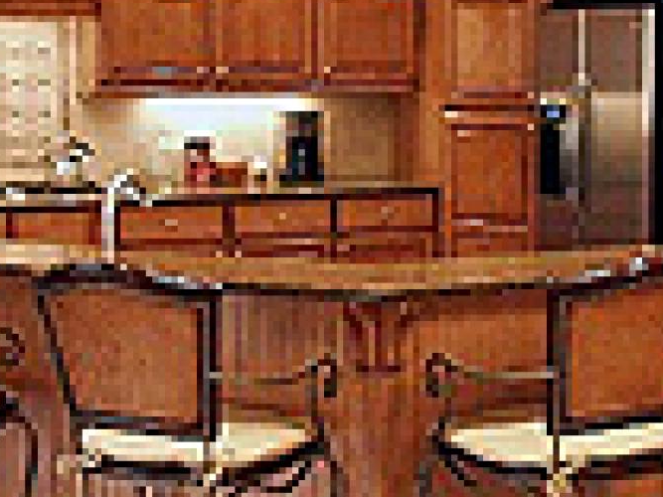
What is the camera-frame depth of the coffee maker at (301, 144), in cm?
821.1
